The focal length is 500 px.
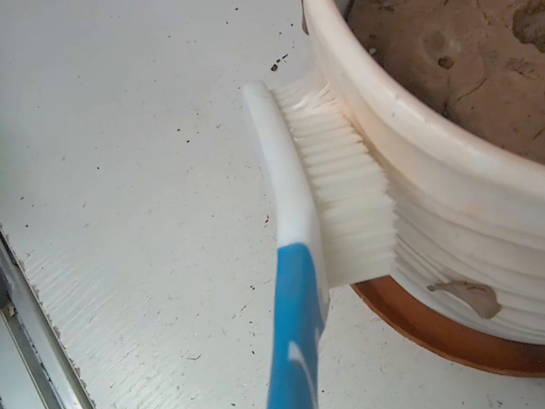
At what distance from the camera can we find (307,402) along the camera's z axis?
8.0 cm

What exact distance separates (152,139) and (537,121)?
0.239 meters

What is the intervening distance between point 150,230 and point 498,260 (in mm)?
226

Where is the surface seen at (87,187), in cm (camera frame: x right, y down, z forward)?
(-12.3, -1.0, 32.7)

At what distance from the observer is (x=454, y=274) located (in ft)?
0.485

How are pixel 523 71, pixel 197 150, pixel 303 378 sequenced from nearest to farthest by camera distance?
1. pixel 303 378
2. pixel 523 71
3. pixel 197 150

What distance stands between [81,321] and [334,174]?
22.6cm

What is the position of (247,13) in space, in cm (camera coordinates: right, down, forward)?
(-1.8, -13.0, 36.0)

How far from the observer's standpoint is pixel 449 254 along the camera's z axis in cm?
13.8

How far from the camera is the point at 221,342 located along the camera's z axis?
28.1 centimetres

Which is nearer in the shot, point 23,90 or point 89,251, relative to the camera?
point 89,251

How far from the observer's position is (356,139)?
134mm

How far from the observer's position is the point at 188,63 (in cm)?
35.2

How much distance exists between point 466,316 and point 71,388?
219 mm

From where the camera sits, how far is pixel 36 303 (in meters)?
0.304

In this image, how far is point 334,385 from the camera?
26.6 cm

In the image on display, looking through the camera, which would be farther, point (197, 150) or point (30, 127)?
point (30, 127)

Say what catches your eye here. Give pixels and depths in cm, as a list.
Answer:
- brush [292,349]: 8.6 cm
